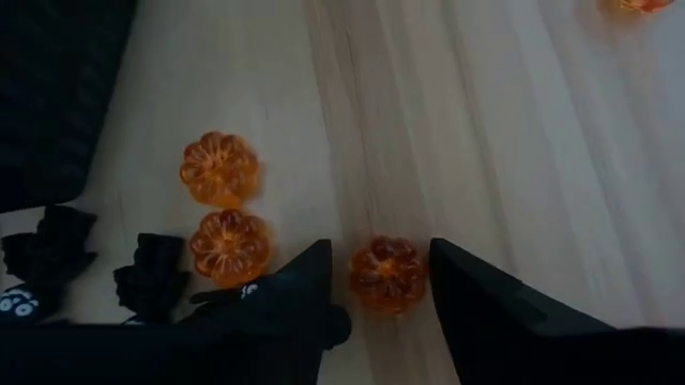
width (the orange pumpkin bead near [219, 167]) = 0.023 m.
